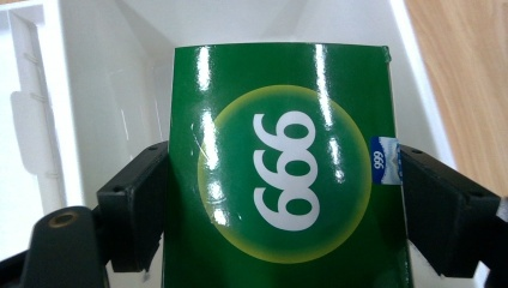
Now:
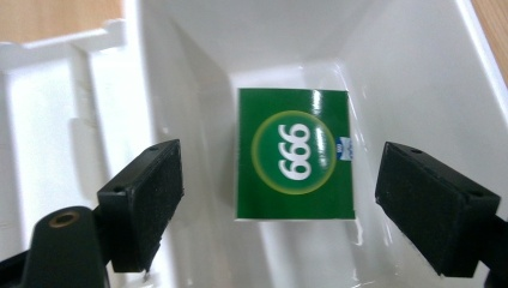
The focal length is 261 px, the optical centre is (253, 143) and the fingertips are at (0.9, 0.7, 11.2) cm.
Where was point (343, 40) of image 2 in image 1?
[296, 16]
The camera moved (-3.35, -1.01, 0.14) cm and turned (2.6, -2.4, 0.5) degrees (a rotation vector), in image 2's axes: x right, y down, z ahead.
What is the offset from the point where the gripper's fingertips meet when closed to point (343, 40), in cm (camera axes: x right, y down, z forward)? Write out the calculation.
Match in image 1: (296, 16)
Lens distortion: small
With the camera's turn undone = (296, 16) rotated by (-2.6, 2.4, -0.5) degrees = (305, 29)
Parallax in x = 305 − 343 = -38 px
Pixels from centre = 305 − 253 = 52 px
Depth = (focal length × move right − pixels from centre × move ahead) ÷ parallax = (261 × (-3.35) − 52 × 0.14) ÷ (-38) = (-874.35 − 7.28) ÷ (-38) = -881.63 ÷ (-38) = 23.2 cm
Right of the camera = (x − centre x) × depth ÷ focal length = (343 − 253) × 23.2 ÷ 261 = 8.0 cm
Down from the camera = (y − centre y) × depth ÷ focal length = (40 − 143) × 23.2 ÷ 261 = -9.2 cm
From the fingertips = (right, down, depth) − fingertips = (8.0, -9.2, 23.2) − (0.9, 0.7, 11.2) = (7.1, -9.9, 12.0) cm
Is that point where the fingertips would close? no
